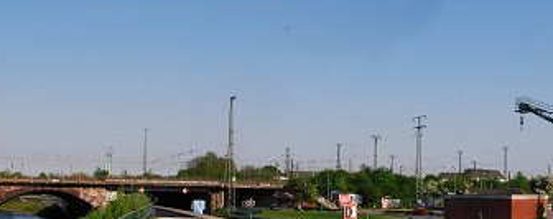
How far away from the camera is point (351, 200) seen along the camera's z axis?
31762 millimetres

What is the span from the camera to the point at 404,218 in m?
78.9

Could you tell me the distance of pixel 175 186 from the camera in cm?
7751

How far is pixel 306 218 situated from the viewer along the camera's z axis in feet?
234

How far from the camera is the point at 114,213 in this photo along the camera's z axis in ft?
83.8

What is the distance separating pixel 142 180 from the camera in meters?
76.5

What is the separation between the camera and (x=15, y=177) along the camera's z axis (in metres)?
70.6

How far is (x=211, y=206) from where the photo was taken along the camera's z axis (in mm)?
77507
